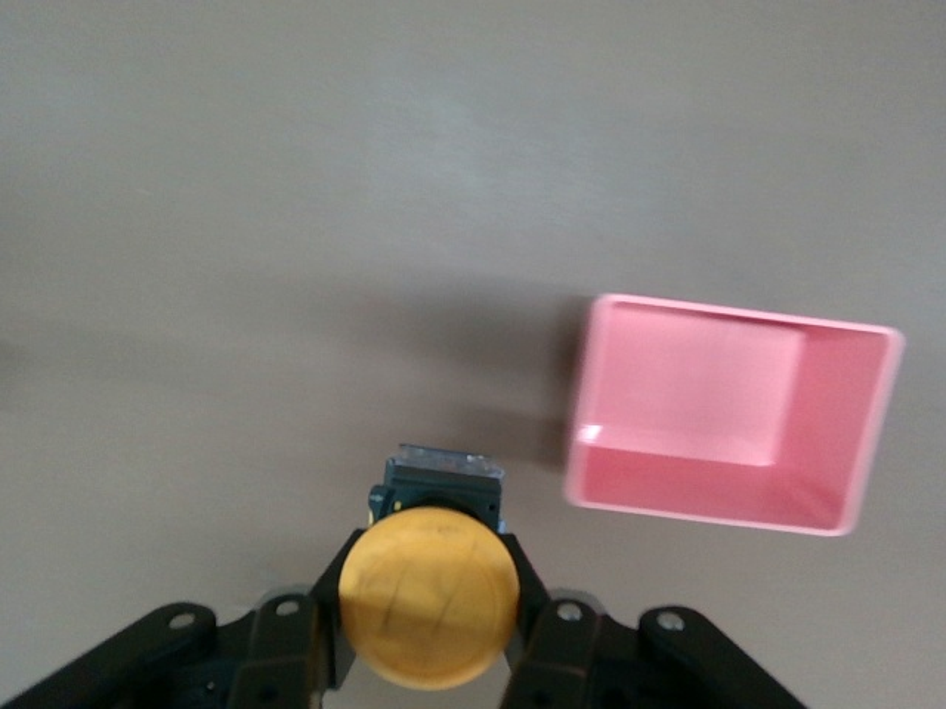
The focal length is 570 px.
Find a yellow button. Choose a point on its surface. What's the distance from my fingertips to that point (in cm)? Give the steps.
Where the fingertips would meet: pixel (439, 565), depth ≈ 16.4 cm
Yellow button: pixel (430, 596), depth ≈ 11.8 cm
Forward = object depth - fingertip depth = 11.8 - 16.4 = -4.6 cm
Right of the fingertips ≈ 0.1 cm
Down from the fingertips ≈ -1.0 cm
Distance = sqrt(forward^2 + right^2 + down^2) = sqrt((-4.6)^2 + 0.1^2 + (-1.0)^2) = 4.7 cm
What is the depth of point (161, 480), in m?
0.370
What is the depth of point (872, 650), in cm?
37.9
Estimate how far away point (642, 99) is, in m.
0.315
